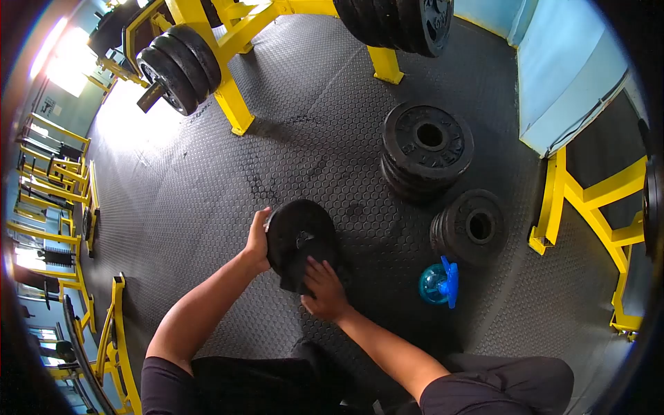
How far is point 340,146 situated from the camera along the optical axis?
0.597 metres

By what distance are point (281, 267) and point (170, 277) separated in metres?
0.605

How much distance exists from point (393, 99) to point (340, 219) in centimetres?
41.0

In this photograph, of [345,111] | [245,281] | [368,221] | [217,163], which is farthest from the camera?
[217,163]

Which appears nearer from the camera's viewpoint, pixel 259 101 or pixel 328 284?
pixel 328 284

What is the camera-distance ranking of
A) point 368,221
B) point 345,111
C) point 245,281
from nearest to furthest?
point 245,281
point 368,221
point 345,111

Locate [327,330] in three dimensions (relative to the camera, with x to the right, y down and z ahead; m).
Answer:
(-0.016, 0.326, 0.514)

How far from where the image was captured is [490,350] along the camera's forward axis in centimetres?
40.4

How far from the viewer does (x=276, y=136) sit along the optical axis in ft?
2.115

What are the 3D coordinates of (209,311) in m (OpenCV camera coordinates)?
(-0.201, 0.164, 0.274)

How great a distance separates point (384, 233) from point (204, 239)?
1.918ft

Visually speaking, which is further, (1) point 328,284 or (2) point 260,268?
(1) point 328,284

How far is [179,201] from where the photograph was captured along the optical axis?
2.286 feet

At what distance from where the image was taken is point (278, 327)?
0.543 meters

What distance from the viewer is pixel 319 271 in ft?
1.522

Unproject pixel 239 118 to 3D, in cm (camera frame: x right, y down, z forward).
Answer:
(-31.5, -30.6, 62.0)

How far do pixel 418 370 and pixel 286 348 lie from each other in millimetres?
406

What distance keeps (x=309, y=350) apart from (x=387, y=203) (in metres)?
0.460

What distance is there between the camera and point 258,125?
67.2 centimetres

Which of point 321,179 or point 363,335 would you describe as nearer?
point 363,335

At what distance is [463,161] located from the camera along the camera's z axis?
1.119ft

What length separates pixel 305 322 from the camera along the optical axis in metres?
0.531

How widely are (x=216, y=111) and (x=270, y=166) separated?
426 millimetres
